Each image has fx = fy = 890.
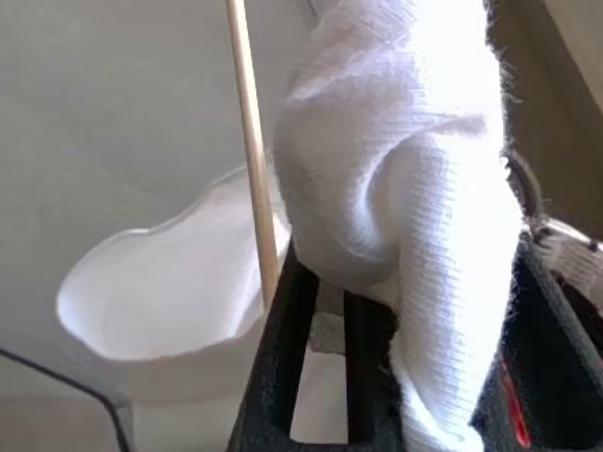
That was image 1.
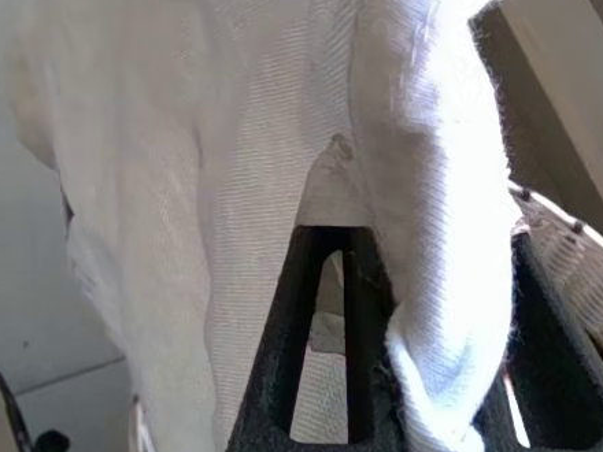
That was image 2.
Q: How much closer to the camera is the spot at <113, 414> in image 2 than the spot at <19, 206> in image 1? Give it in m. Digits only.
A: 0.152
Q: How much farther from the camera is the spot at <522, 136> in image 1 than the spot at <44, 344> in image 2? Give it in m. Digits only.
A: 0.189
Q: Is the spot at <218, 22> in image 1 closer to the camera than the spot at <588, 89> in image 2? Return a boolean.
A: false
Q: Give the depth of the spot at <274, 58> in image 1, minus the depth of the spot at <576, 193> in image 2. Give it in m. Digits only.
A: 0.164
